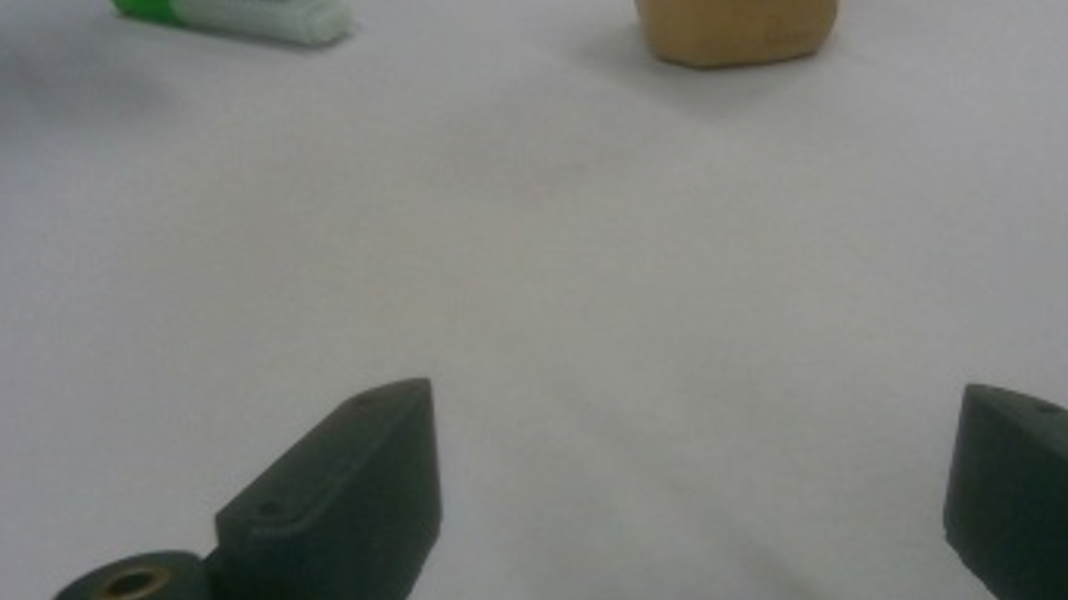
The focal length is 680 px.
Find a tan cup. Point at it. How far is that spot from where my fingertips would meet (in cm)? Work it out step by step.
Where the fingertips would meet: pixel (682, 420), depth ~ 11.2 cm
Tan cup: pixel (707, 29), depth ~ 25.1 cm
Ahead = object depth - fingertip depth = 25.1 - 11.2 = 13.9 cm
Right of the fingertips ~ 2.0 cm
Down from the fingertips ~ -13.5 cm
Distance = sqrt(ahead**2 + right**2 + down**2) = sqrt(13.9**2 + 2.0**2 + (-13.5)**2) = 19.5 cm
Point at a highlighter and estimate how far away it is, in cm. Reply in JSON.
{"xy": [291, 26], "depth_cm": 28.4}
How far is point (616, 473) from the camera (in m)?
0.151
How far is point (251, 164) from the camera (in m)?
0.231
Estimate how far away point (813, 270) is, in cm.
19.2
